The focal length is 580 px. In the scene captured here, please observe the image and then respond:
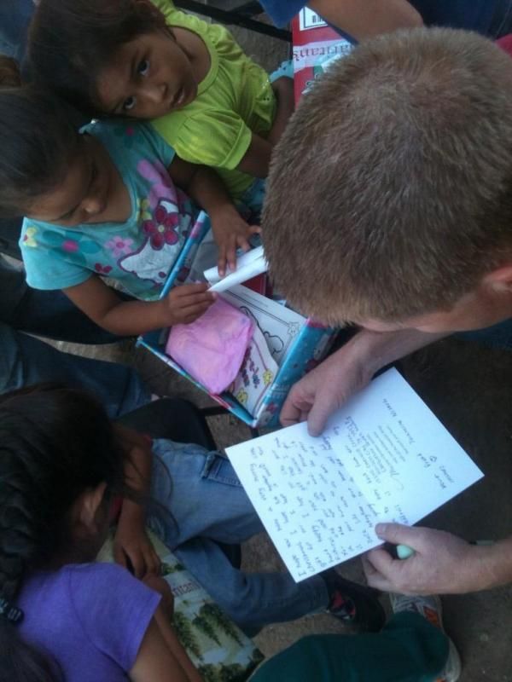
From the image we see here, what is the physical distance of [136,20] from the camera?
3.62 ft

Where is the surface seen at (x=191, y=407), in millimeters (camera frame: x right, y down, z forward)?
(-162, 168, 1462)

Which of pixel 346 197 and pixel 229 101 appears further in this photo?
pixel 229 101

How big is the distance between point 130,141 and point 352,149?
2.80ft

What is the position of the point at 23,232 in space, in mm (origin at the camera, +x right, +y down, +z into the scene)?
(-509, -238, 1273)

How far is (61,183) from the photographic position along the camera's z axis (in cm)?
111

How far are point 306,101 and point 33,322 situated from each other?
130 centimetres

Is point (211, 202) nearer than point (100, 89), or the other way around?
point (100, 89)

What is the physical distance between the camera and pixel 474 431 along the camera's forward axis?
1.58 metres

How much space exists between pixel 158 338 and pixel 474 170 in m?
0.98

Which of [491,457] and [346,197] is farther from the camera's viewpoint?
[491,457]

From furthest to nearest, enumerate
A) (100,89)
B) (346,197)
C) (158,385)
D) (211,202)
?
1. (158,385)
2. (211,202)
3. (100,89)
4. (346,197)

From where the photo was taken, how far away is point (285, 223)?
657 millimetres

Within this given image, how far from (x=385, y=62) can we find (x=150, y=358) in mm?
1685

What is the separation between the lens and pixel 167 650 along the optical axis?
1.00 metres

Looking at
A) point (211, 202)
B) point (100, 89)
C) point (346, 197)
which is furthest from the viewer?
point (211, 202)

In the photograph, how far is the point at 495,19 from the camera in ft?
3.66

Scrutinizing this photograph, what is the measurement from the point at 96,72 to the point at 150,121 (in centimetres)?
21

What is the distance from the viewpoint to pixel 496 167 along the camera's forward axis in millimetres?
558

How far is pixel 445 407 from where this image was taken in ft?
5.34

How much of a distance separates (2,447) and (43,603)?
0.28 m

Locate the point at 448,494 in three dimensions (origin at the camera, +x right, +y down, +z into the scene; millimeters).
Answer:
(341, 271, 1030)

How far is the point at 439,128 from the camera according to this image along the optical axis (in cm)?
55
